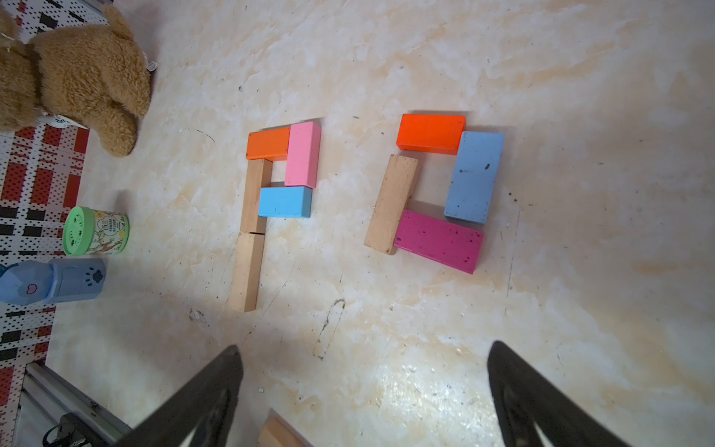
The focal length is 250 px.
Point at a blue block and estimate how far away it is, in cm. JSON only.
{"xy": [480, 145], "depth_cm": 17.9}
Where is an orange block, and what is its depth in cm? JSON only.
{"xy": [428, 132], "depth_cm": 19.9}
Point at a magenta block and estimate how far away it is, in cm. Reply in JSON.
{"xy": [445, 243], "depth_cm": 18.2}
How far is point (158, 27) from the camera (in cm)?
43.7
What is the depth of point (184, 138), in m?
0.363
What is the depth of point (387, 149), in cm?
22.6
